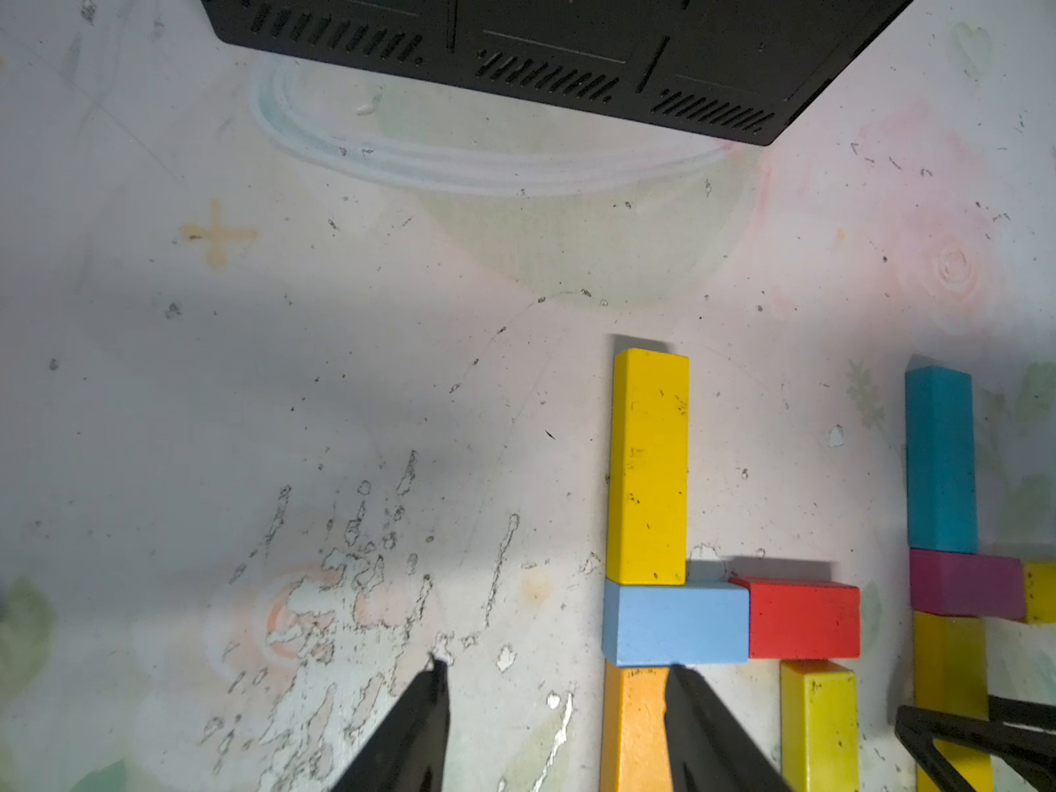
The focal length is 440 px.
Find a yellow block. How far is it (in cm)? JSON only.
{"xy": [648, 467], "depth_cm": 18.2}
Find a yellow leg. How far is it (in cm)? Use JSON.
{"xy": [816, 719], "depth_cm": 19.1}
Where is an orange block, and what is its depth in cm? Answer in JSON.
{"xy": [631, 727], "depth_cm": 16.9}
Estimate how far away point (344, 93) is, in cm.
17.8
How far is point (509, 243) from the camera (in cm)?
19.0
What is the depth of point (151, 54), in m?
0.161
